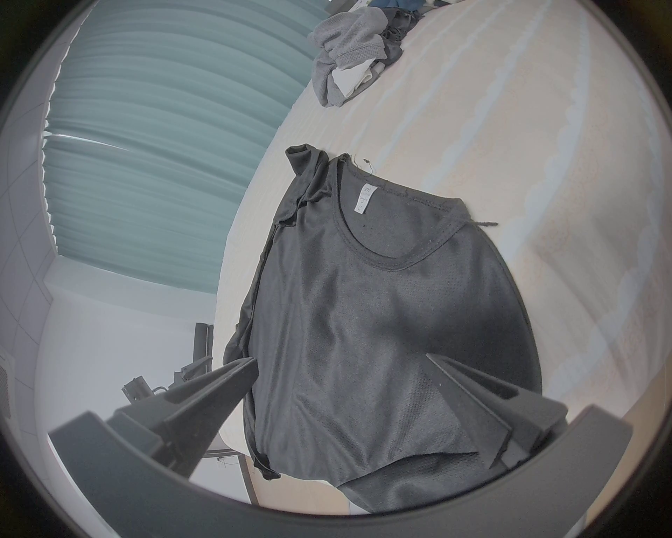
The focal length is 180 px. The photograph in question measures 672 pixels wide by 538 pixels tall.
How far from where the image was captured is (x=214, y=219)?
5.125 feet

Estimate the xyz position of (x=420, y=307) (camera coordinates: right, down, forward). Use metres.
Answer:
(0.056, 0.025, 0.111)

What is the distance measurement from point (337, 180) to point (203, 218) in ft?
6.109

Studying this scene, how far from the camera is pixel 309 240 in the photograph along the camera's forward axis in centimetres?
22.6

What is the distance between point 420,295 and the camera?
0.114 metres

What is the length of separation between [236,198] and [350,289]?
68.87 inches

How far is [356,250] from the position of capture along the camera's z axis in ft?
0.570

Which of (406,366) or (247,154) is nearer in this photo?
(406,366)

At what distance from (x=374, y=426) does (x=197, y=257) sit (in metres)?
2.370

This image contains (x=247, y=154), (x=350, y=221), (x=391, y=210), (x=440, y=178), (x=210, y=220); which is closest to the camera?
(x=440, y=178)

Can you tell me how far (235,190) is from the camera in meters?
1.425

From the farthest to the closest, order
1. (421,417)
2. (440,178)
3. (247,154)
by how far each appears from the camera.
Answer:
(247,154) > (440,178) > (421,417)

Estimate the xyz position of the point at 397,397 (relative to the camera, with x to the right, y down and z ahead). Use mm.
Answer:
(42, 86, 104)

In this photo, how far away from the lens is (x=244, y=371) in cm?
7.6

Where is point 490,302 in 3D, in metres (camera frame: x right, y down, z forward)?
(0.085, 0.018, 0.080)

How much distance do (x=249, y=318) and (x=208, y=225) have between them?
1.713 meters

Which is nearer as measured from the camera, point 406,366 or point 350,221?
point 406,366

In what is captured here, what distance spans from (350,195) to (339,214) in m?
0.025

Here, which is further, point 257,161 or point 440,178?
point 257,161

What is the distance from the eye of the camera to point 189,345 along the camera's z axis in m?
1.834

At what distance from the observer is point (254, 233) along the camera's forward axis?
52.5 cm

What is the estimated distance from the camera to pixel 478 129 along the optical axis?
9.6 centimetres

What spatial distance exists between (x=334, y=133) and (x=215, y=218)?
175.7cm
